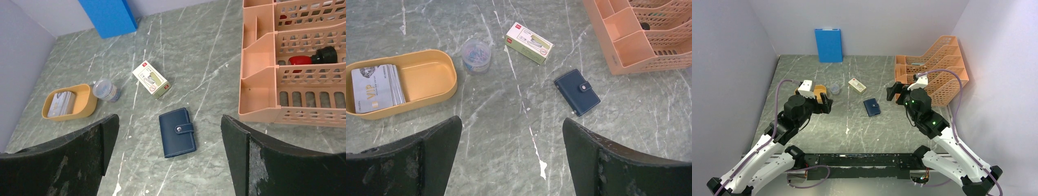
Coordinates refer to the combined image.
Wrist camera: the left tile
Question: would 0.094 m of forward travel leave the gripper short of the holder near x=169, y=118
(yes/no)
Answer: yes

